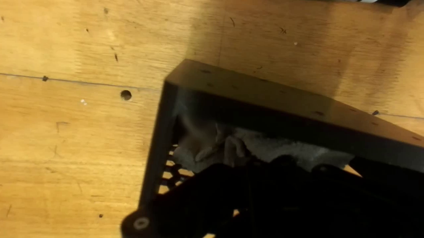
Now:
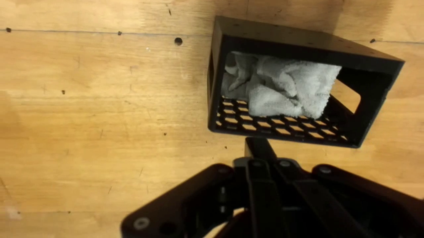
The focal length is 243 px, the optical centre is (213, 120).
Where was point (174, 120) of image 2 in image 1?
[114, 198]
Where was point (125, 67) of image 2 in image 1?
[49, 123]
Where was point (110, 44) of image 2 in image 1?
[31, 91]
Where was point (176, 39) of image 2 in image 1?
[123, 92]
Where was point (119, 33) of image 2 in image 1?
[44, 78]
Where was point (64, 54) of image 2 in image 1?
out of view
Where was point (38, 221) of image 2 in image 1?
out of view
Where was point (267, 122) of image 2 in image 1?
moved
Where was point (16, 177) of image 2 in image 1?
out of view
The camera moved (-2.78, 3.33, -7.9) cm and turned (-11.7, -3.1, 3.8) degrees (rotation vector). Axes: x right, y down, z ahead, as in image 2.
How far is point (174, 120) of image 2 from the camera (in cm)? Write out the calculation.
Match in image 1: (114, 198)
Lens distortion: small
With the camera's turn undone = (114, 198) rotated by (11.7, 3.1, -3.8) degrees = (136, 150)
Shift in x = 136 - 174 = -38 px
Pixels from centre = 136 - 213 = -77 px
Depth = (focal length · move right - pixels from centre · move ahead) / shift = (243 · (-2.78) - (-77) · (-7.9)) / (-38) = (-675.54 - 608.3) / (-38) = -1283.84 / (-38) = 33.8 cm
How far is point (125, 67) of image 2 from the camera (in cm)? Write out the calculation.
Match in image 1: (49, 123)
Lens distortion: small
With the camera's turn undone = (49, 123) rotated by (11.7, 3.1, -3.8) degrees = (64, 84)
Shift in x = 64 - 125 = -61 px
Pixels from centre = 64 - 213 = -149 px
Depth = (focal length · move right - pixels from centre · move ahead) / shift = (243 · (-2.78) - (-149) · (-7.9)) / (-61) = (-675.54 - 1177.1) / (-61) = -1852.64 / (-61) = 30.4 cm
